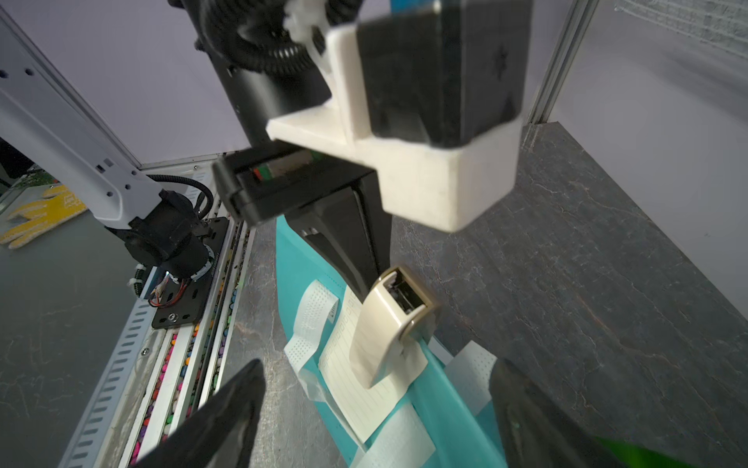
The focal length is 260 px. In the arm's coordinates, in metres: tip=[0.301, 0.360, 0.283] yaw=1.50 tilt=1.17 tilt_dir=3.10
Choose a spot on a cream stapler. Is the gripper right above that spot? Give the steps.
Cream stapler: at (388, 323)
Going straight down, the gripper lands at: (391, 438)
Error right in the image ≈ 0.004 m
Error up in the image ≈ 0.024 m
Image right, in the arm's axes = (cos(yaw), sin(yaw)) = (cos(1.50), sin(1.50)) = (0.071, 0.997)
Image up, in the arm's axes = (-sin(yaw), cos(yaw)) = (-0.997, 0.071)
Move = error right × image right + error up × image up = 0.004 × (0.071, 0.997) + 0.024 × (-0.997, 0.071) = (-0.024, 0.006) m
Goal = tip + move = (0.301, 0.360) + (-0.024, 0.006) = (0.277, 0.366) m
Distance to move = √((-0.024)² + 0.006²) = 0.025 m
Lined up (within 0.02 m)? 0.025 ≥ 0.02, so no
